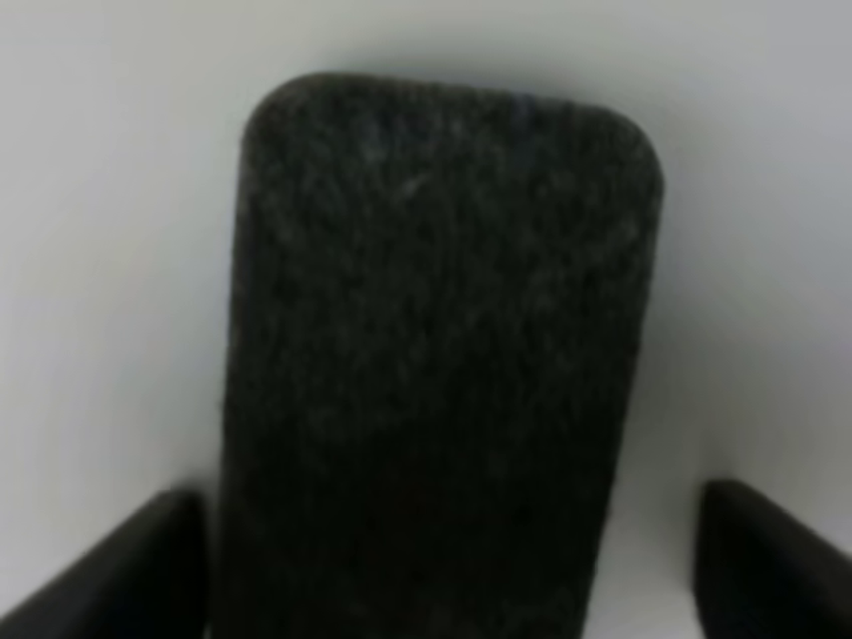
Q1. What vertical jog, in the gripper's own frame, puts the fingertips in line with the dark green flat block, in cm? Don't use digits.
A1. Up by four centimetres

